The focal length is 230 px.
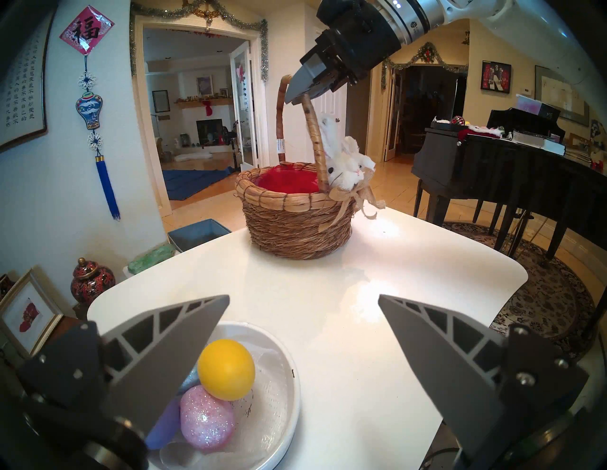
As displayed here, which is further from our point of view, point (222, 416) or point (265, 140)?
point (265, 140)

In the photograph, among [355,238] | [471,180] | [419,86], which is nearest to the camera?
[355,238]

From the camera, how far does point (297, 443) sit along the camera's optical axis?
166mm

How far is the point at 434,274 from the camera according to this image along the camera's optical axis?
35.7cm

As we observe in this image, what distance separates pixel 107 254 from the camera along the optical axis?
1.13 meters

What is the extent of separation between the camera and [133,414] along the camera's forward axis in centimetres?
4.8

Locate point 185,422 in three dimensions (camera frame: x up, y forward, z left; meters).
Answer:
(-0.129, 0.134, 0.081)

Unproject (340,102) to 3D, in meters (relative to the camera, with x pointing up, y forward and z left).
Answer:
(2.096, 3.464, -0.586)

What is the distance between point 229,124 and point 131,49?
326.4 cm

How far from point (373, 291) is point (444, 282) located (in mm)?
119

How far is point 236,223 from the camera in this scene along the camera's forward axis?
94.54 inches

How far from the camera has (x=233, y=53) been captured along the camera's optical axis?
3068mm

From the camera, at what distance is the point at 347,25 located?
0.806 feet

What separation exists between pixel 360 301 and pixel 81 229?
1.38 meters

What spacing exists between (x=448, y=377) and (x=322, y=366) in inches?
7.67

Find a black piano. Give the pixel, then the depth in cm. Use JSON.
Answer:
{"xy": [512, 164], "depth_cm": 86.7}

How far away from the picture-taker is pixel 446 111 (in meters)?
3.97

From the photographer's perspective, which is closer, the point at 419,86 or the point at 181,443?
the point at 181,443
